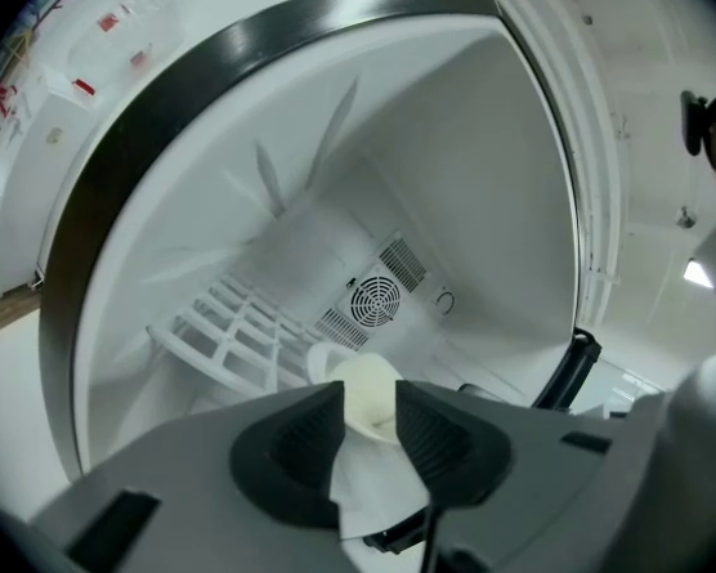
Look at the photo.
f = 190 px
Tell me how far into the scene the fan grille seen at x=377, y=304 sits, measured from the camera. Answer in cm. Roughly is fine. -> 29
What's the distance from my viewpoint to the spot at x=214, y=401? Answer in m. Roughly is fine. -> 0.21
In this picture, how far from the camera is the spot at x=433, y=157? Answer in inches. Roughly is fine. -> 6
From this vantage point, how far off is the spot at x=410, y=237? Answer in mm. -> 284
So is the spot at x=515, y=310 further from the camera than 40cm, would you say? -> No.
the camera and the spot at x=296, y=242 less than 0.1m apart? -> No.
